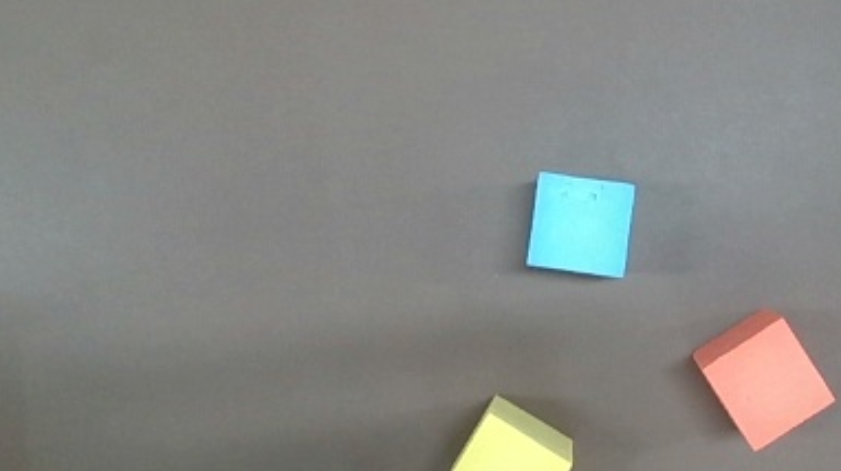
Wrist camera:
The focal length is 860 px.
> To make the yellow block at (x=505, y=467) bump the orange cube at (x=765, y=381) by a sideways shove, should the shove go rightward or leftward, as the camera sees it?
Rightward
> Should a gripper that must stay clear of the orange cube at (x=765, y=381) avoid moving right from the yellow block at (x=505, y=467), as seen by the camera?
Yes
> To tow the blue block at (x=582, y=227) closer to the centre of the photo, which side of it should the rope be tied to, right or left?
Left
